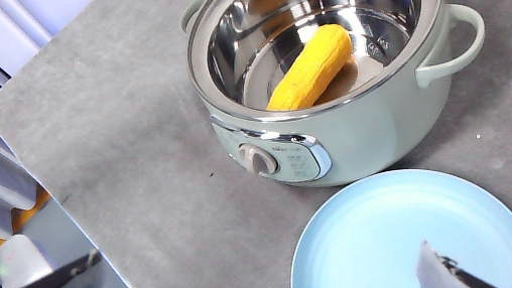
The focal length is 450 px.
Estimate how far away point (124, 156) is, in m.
0.599
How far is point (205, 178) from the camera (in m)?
0.535
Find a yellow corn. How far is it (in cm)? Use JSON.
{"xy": [326, 51], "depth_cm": 44.8}
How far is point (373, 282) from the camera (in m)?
0.404
